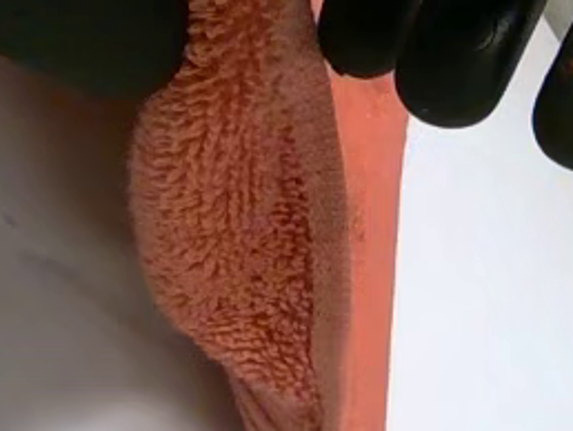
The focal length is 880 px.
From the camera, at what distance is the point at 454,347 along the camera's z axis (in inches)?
11.76

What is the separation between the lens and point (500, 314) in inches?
13.25

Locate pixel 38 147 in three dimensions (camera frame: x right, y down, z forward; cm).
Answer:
(-5.7, -1.6, 20.3)

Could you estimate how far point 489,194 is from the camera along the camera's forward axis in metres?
0.384

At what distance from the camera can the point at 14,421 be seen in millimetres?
168

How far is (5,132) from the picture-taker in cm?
19.8

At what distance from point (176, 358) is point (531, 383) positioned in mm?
173

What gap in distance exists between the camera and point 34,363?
0.177 m

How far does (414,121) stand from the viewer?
0.359 metres

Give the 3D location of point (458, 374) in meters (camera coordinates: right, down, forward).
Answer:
(0.057, 0.052, 0.293)

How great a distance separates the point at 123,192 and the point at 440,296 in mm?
136

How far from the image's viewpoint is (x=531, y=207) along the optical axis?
0.415 metres

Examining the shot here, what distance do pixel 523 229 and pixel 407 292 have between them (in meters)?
0.120

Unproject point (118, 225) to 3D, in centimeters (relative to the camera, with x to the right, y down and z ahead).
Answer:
(-4.0, 0.2, 21.0)

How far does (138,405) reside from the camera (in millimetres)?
191
